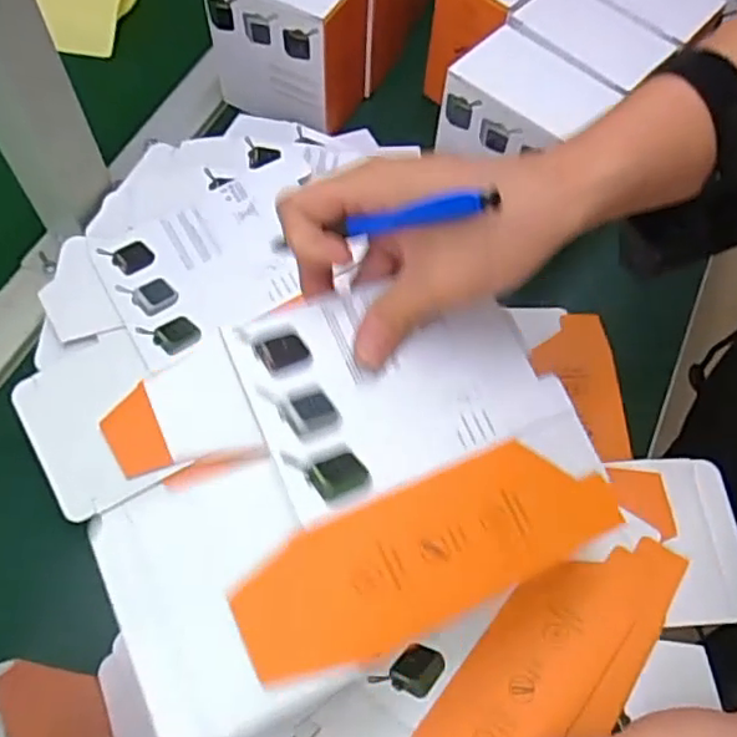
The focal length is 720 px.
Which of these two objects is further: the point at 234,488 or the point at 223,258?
the point at 223,258

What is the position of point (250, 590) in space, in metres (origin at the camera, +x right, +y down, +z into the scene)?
(-0.047, 0.089, 0.288)

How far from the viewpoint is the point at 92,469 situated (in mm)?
417

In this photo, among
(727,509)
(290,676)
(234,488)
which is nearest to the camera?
(290,676)

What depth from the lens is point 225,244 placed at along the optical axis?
1.541 ft

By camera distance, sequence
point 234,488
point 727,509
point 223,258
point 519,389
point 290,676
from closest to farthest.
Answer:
point 290,676, point 234,488, point 519,389, point 727,509, point 223,258

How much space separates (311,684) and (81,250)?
1.059 feet

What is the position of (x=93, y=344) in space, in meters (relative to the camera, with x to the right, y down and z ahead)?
(-0.168, -0.015, 0.444)

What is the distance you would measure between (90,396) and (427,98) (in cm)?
36.5

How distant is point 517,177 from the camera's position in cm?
30.9

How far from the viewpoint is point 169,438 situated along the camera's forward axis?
30.5 centimetres

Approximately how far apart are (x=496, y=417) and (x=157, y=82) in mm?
736

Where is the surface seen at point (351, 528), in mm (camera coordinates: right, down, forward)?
(-7, 68, 307)

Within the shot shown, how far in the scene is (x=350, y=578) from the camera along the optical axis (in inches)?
11.73

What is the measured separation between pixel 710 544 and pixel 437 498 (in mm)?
189

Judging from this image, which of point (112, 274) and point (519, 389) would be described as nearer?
point (519, 389)

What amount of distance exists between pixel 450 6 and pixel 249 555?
42.2cm

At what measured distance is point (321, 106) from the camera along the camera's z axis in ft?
1.76

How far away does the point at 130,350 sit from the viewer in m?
0.44

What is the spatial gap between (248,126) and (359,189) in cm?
25.1

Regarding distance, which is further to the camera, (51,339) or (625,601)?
(51,339)

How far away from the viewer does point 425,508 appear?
318 millimetres

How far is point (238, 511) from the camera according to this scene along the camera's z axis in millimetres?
301
